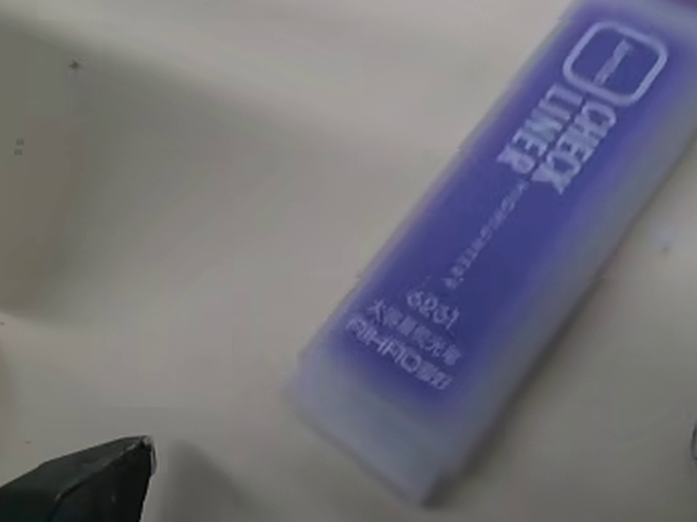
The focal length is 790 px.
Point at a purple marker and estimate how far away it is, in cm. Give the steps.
Location: (567, 194)
Opposite edges: (500, 99), (644, 207)
Size in pixels = √((644 - 500)² + (207 - 99)²) = 180 px
True size ≈ 2.4 cm
Depth = focal length × true size / size in pixels = 790 × 2.4 / 180 = 10.5 cm
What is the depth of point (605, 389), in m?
0.113
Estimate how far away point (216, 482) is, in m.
0.114
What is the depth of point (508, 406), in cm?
11.3
